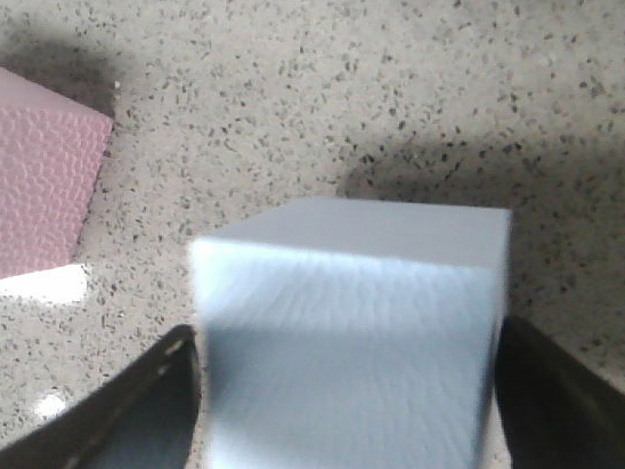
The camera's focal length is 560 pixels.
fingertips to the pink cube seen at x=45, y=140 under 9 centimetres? No.
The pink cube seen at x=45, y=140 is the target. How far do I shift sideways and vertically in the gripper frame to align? 9.8 centimetres left / 2.9 centimetres up.
